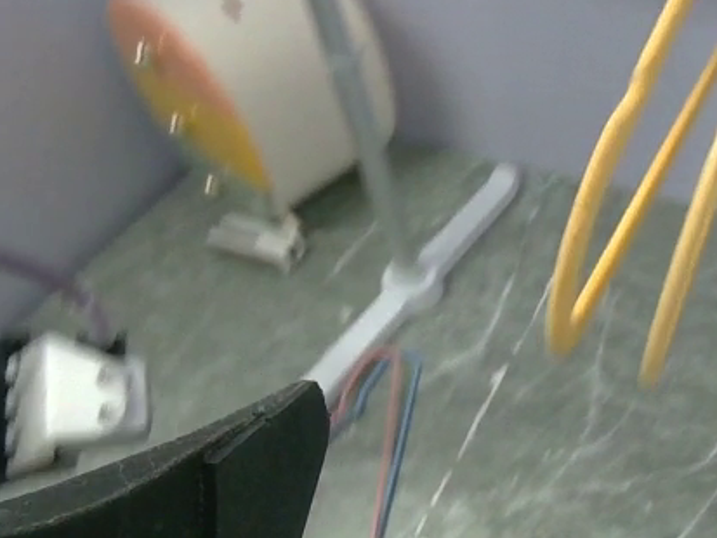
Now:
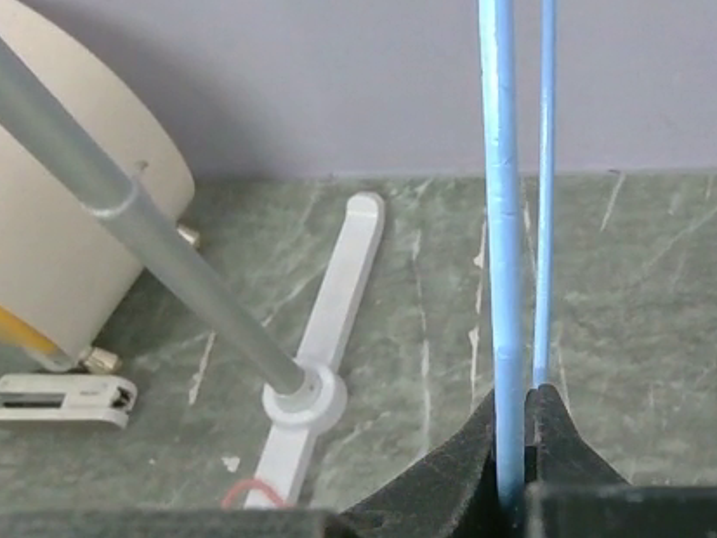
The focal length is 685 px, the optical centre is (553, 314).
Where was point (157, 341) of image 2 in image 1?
[333, 224]
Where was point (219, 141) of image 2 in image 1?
[424, 110]
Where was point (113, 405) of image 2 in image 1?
[289, 250]
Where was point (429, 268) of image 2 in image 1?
[536, 231]
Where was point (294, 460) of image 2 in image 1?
[387, 318]
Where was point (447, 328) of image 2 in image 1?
[531, 273]
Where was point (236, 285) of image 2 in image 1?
[398, 206]
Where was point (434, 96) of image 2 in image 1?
[581, 105]
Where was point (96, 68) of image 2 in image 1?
[364, 20]
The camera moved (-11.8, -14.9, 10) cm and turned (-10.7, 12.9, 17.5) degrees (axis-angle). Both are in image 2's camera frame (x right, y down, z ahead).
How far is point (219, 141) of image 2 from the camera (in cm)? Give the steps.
Same point in image 1: (424, 110)
Lens distortion: small
With the camera's turn undone = (424, 110) rotated by (10.7, -12.9, -17.5) degrees = (151, 21)
Parallax in y = 21 - 141 = -120 px
Pixels from centre = 21 - 314 = -293 px
Depth = (focal length × move down - pixels from centre × move ahead) / parallax = (685 × (-14.9) - (-293) × 10) / (-120) = (-10206.5 - (-2930)) / (-120) = -7276.5 / (-120) = 60.6 cm
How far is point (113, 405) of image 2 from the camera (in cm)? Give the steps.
Same point in image 1: (289, 250)
Lens distortion: small
With the camera's turn undone = (289, 250) rotated by (10.7, -12.9, -17.5) degrees = (53, 225)
Parallax in y = 225 - 405 = -180 px
Pixels from centre = 225 - 314 = -89 px
Depth = (focal length × move down - pixels from centre × move ahead) / parallax = (685 × (-14.9) - (-89) × 10) / (-180) = (-10206.5 - (-890)) / (-180) = -9316.5 / (-180) = 51.8 cm
